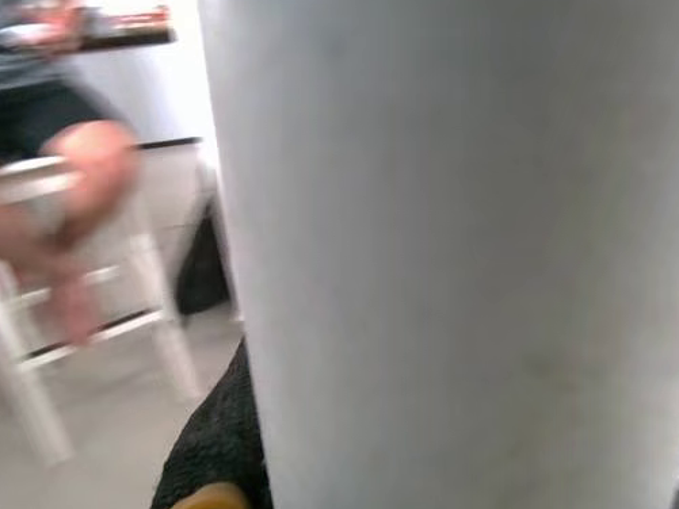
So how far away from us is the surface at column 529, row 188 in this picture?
4.4 centimeters.
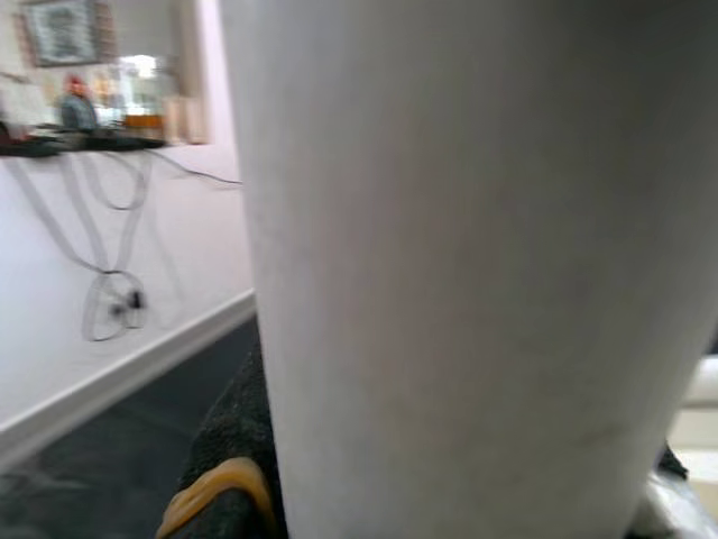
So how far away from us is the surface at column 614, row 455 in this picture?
5.2 centimeters.
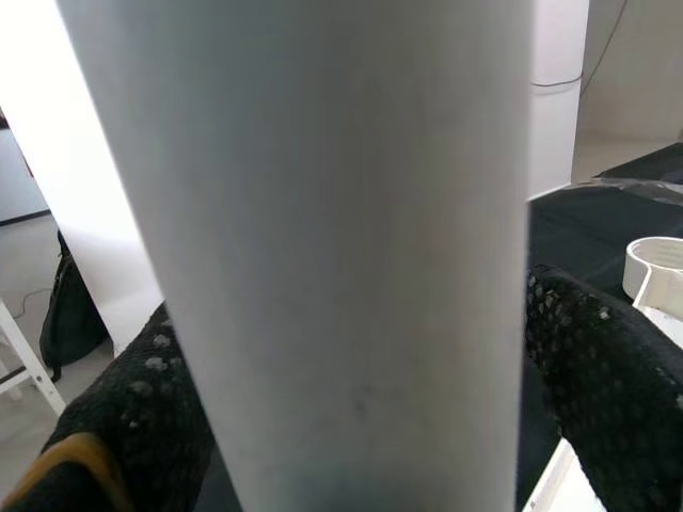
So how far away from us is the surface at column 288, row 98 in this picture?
4.8 centimeters.
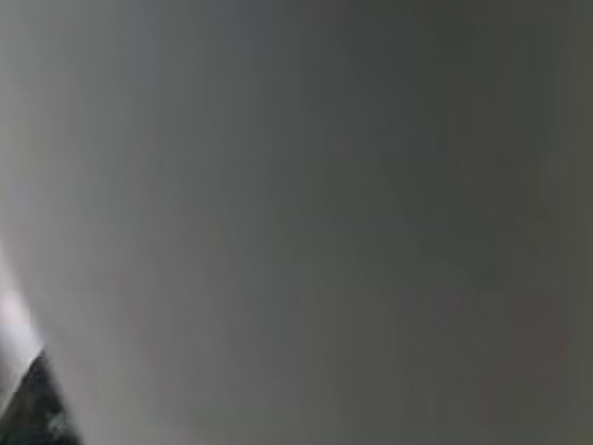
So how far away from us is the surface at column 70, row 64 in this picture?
4.2 centimeters.
